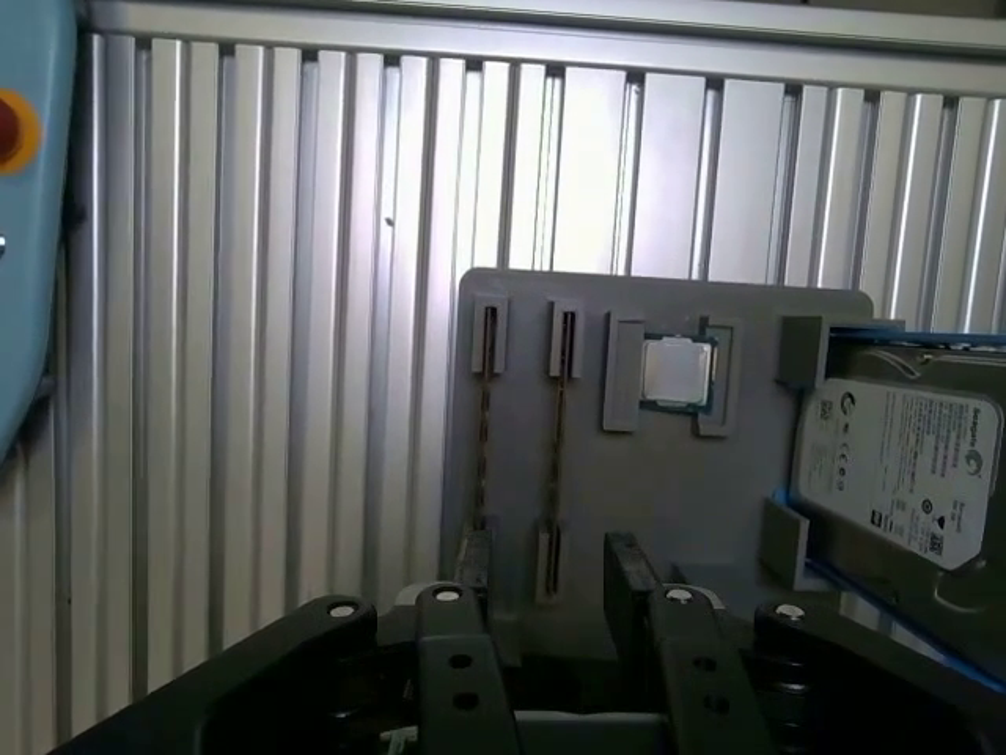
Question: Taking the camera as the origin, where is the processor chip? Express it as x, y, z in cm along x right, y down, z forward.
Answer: (8.5, -0.6, 29.9)

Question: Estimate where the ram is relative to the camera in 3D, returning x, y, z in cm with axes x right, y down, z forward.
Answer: (2.7, 3.1, 30.6)

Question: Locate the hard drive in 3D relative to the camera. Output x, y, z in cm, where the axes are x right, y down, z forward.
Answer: (14.9, 3.0, 23.4)

